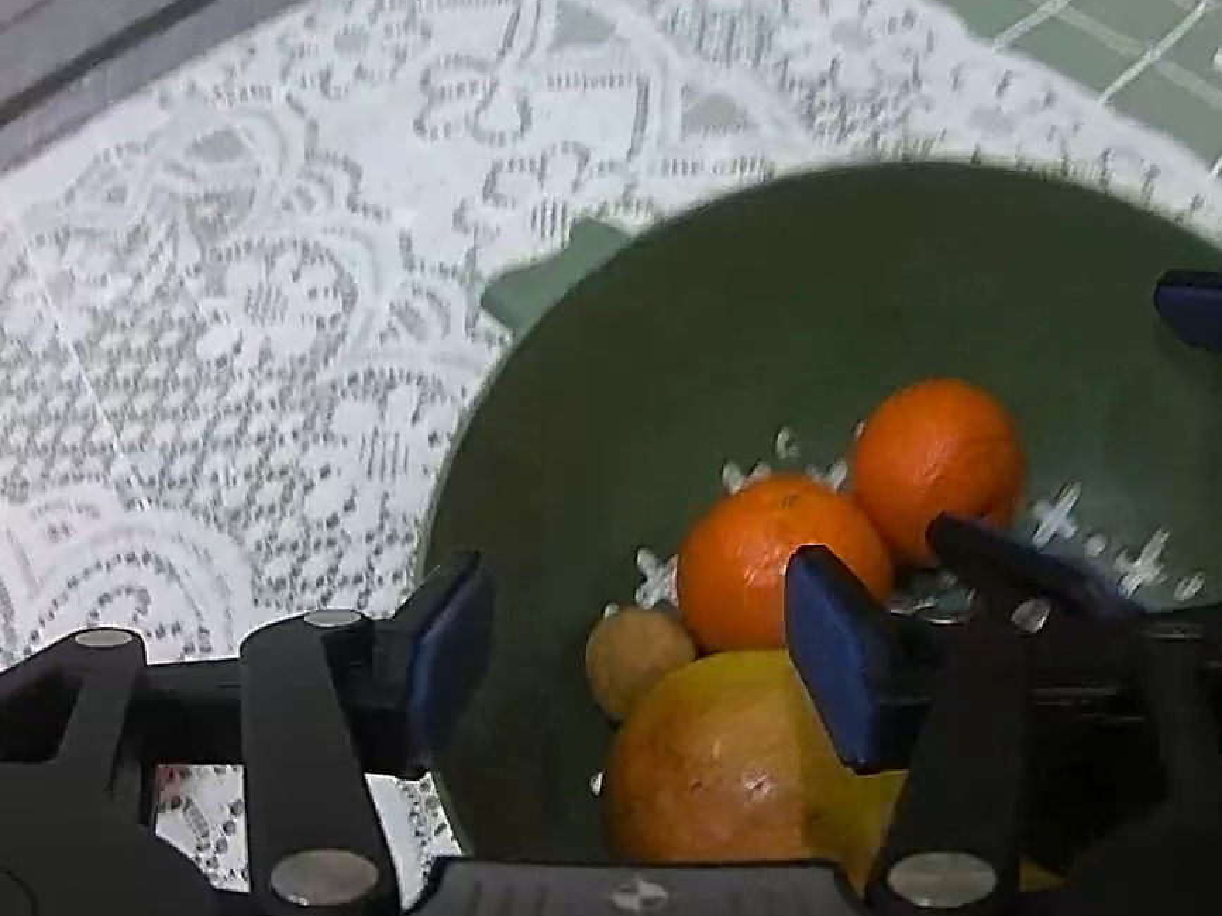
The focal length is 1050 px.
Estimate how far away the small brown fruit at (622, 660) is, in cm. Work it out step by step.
Physical size ~ 2.5 cm
Opposite edges: (589, 689), (674, 616)
Size in pixels = sqrt((674 - 589)**2 + (689 - 616)**2) = 112 px
Depth = focal length * physical size / size in pixels = 1050 * 2.5 / 112 = 23.4 cm
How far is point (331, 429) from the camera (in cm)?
29.7
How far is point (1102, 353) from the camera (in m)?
0.240
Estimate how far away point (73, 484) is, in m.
0.291
